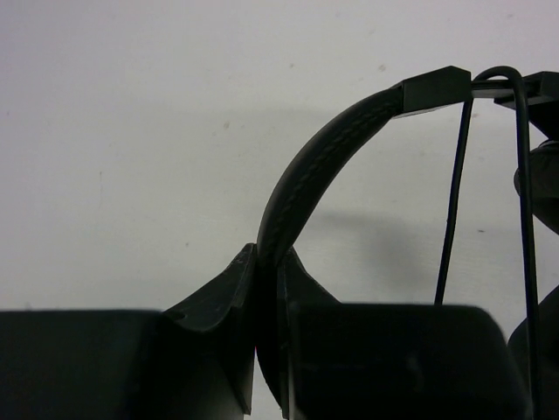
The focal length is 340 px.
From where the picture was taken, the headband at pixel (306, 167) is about 0.113 m away.
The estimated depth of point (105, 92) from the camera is 0.379 m.
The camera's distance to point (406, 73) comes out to 0.367 m.
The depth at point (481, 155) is 0.346 m.
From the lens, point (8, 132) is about 0.376 m away.
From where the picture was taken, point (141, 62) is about 0.384 m away.
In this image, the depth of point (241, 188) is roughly 0.351 m.
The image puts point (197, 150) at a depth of 0.361 m.
